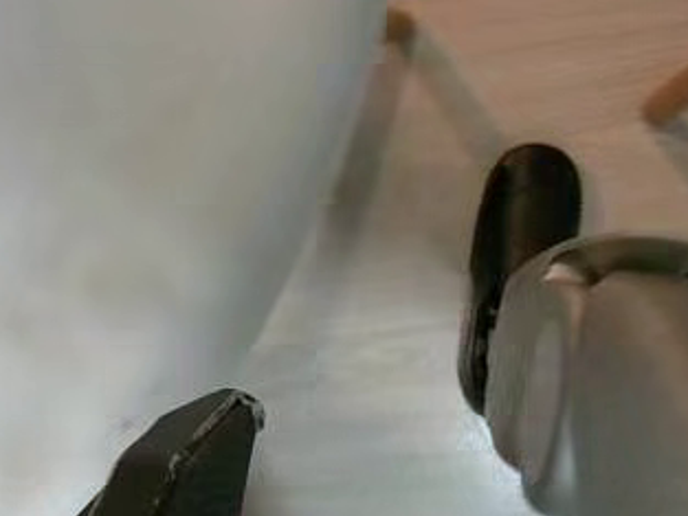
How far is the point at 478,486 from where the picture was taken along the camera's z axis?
653 mm

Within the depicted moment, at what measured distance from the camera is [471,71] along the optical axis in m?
0.62

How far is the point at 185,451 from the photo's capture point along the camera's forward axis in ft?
0.30

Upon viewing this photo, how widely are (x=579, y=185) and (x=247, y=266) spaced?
1.447 ft

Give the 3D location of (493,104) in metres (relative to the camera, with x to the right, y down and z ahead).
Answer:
(0.104, -0.106, 0.619)

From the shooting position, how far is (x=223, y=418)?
10.1cm

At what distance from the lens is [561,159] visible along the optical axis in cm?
60.6

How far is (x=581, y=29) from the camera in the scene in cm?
60.6

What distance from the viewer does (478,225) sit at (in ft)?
2.06

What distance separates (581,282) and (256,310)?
0.15m

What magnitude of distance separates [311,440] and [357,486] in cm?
4.8

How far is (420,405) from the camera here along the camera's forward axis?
648 millimetres

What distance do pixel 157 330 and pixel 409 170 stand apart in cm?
43.6

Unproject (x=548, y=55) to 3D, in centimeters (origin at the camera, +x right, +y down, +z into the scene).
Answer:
(14.0, -13.9, 61.1)

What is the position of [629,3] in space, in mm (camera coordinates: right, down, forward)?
(194, -174, 599)

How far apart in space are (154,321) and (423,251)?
0.43m

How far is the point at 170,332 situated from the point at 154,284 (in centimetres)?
1.2

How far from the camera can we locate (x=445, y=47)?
62.4 cm
